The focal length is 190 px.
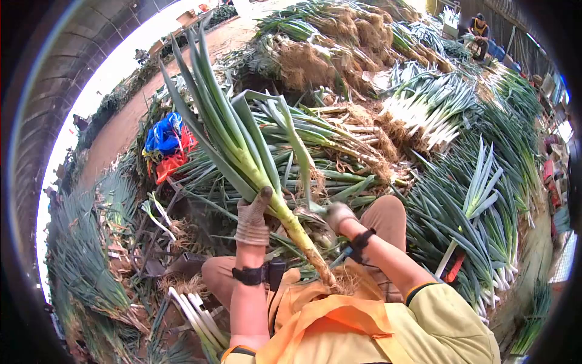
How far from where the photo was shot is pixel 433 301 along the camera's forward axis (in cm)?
18.8

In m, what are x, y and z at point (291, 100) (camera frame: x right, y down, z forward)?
(-0.045, -0.637, 1.262)

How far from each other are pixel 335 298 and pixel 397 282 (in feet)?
0.497

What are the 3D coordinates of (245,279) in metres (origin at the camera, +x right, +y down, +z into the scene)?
(-0.097, 0.172, 0.310)

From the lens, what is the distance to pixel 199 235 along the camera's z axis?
1.076 meters

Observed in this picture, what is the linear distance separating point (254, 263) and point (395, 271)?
0.291m

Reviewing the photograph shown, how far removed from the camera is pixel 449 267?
0.472 m

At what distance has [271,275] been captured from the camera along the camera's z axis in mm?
342

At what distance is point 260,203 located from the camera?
32.1cm

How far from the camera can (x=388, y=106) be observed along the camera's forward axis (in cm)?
112.2

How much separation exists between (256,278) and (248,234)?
8.8 cm

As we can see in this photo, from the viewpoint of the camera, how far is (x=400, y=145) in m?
1.097

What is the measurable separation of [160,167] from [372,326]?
1295 mm

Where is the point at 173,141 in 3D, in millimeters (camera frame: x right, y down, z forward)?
(-786, -288, 970)

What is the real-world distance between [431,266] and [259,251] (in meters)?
0.589

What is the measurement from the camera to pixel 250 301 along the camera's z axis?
0.296 meters

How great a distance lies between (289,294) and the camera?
17.95 inches

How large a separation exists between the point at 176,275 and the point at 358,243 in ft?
2.784
